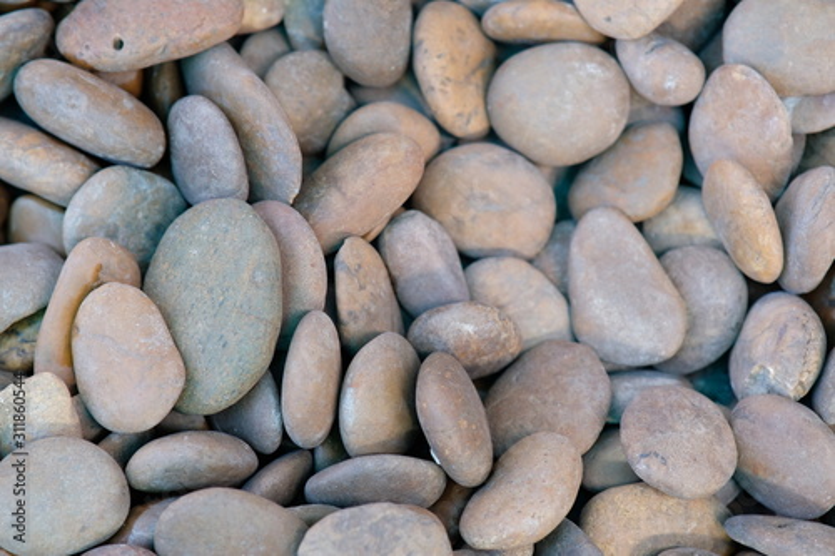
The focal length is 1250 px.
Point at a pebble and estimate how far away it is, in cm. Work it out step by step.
Location: (209, 279)
Edge pixels: (216, 199), (221, 409)
Apparent size = sqrt((221 - 216)^2 + (409 - 199)^2) = 210 px
Physical size ≈ 6.0 cm
Distance from the camera = focal length * physical size / apparent size = 1250 * 6.0 / 210 = 35.7 cm
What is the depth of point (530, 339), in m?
0.40
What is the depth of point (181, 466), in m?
0.34
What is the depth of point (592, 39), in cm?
40.9
